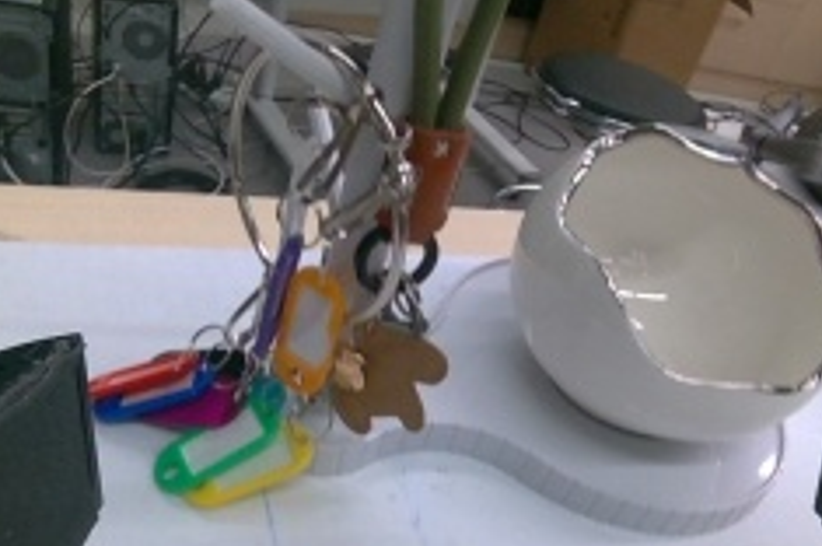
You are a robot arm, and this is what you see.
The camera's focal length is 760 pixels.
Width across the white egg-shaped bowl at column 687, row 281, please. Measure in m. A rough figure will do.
0.13 m

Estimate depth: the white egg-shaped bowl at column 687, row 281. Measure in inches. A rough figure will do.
14 in

